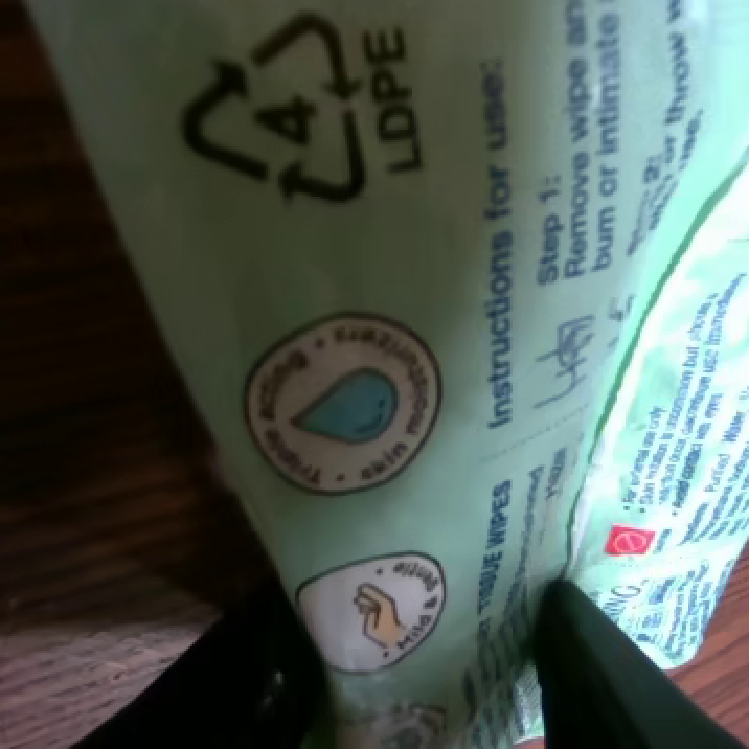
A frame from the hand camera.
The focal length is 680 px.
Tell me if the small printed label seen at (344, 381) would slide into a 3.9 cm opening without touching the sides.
Yes
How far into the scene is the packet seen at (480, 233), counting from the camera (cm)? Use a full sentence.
The packet seen at (480, 233) lies at roughly 6.1 cm from the camera.
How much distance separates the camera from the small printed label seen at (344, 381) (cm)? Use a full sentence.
Looking through the camera, the small printed label seen at (344, 381) is about 6.4 cm away.
